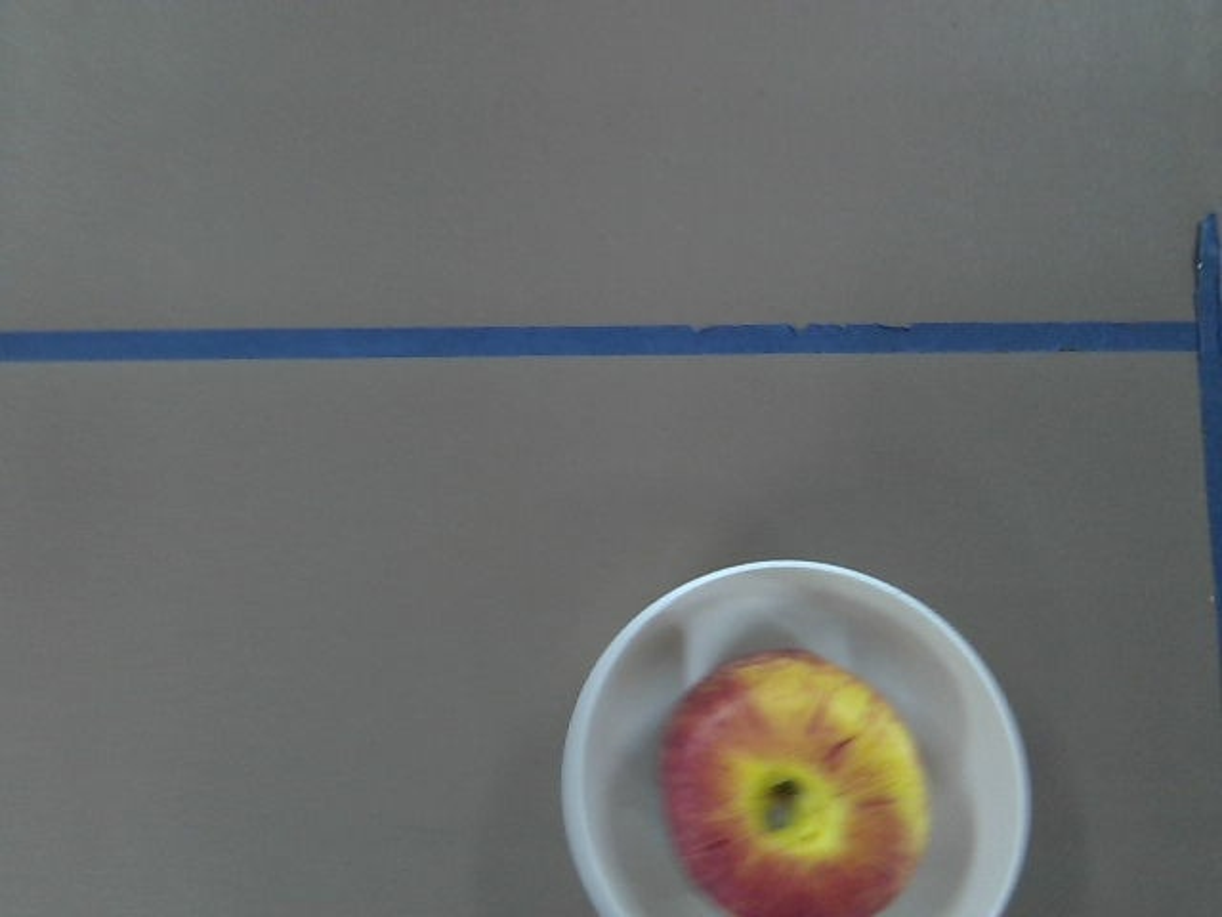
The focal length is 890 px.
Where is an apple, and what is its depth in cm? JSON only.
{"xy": [795, 793], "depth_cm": 25.6}
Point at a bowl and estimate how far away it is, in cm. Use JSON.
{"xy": [837, 612], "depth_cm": 29.0}
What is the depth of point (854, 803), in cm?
25.4
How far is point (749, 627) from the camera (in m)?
0.29
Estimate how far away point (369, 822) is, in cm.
31.2
